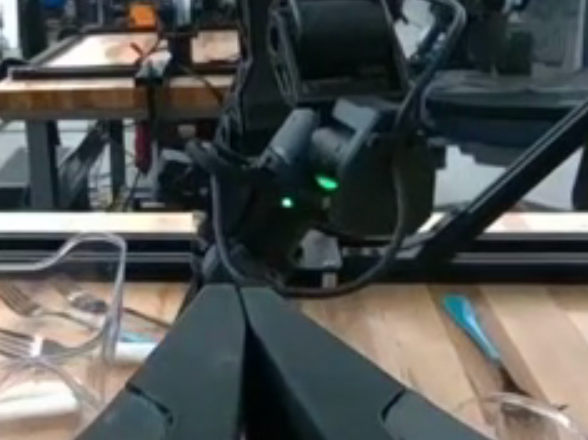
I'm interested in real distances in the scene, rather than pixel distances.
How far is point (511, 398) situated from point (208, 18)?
155.4 centimetres

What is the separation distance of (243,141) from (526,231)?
303mm

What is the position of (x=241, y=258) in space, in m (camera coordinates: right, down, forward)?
(-0.036, 0.025, 0.529)

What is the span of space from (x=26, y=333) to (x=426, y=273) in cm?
34.0

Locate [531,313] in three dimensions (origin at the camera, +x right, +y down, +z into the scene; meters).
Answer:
(0.182, 0.073, 0.673)

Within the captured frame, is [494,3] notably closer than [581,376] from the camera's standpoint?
No

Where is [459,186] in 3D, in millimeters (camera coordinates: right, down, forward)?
(638, -138, 3350)

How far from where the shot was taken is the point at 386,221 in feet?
1.59

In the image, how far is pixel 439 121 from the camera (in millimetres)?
2798

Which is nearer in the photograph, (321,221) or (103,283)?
(321,221)

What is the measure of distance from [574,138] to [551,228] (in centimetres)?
13.0

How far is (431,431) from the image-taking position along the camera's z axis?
0.228 ft

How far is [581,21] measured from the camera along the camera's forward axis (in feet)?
9.77

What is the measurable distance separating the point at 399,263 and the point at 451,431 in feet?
2.15

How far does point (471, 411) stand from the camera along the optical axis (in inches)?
21.10

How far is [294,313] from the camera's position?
96mm

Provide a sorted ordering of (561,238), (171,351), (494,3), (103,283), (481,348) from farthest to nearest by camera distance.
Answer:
(494,3) → (561,238) → (103,283) → (481,348) → (171,351)

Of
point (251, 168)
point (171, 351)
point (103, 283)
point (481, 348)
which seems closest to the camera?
point (171, 351)

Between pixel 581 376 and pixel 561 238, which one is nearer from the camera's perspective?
pixel 581 376

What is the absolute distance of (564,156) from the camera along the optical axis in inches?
27.93

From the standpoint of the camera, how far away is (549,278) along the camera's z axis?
727mm

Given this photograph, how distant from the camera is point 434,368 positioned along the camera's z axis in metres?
0.58
